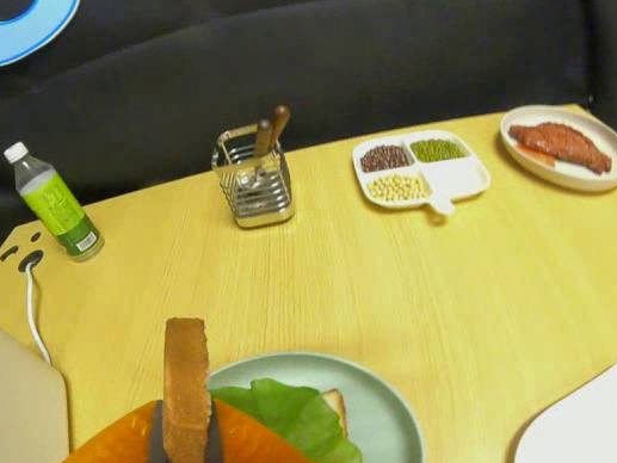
| 3D dist the plate at column 390, row 428 to the bread slice at column 186, row 393 | 7.5 inches |
| depth to the plate at column 390, row 428 | 9.5 inches |
| the bread slice at column 186, row 393/pixel column 173, row 119 closer to camera | the bread slice at column 186, row 393 |
| pixel column 20, row 251 z distance from camera | 21.3 inches |
| pixel column 134, row 45 to pixel column 72, row 216 straight line | 12.6 inches |
| farther one between pixel column 396, row 88 and pixel column 134, row 45 | pixel column 396, row 88 |
